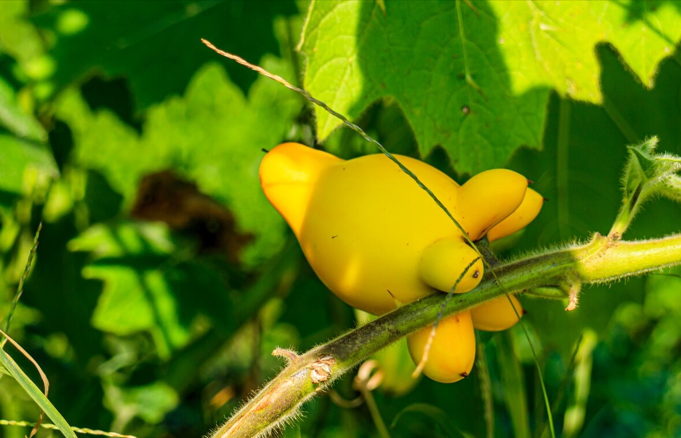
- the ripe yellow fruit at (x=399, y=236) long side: 2.4 inches
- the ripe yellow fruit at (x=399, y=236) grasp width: 1.3 inches
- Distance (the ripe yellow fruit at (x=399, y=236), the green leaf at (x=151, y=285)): 5.3 inches
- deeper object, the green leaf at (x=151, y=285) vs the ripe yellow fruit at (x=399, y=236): The green leaf
